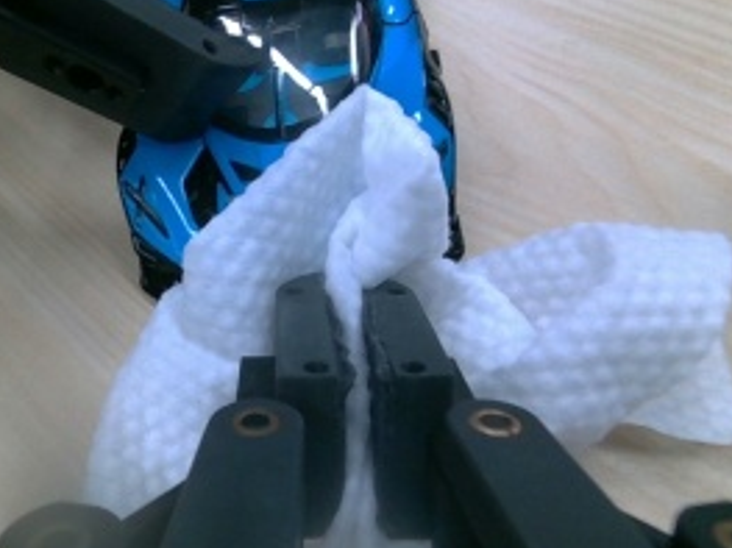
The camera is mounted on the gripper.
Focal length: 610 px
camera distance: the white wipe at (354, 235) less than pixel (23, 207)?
yep
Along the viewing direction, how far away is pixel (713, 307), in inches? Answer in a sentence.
Pixel (713, 307) has a depth from the camera of 3.3 inches.
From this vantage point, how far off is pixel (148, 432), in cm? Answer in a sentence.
From the viewpoint of this photo, pixel (148, 432) is 8.0 centimeters away.
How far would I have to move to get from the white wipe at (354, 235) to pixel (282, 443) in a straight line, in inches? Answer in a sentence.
Measured point to point, the white wipe at (354, 235) and pixel (282, 443) are 1.5 inches apart.
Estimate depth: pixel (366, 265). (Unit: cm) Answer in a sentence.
Relative to the camera, pixel (366, 265) sits at a depth of 9.0 centimeters.
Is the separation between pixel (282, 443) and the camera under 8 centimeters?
yep
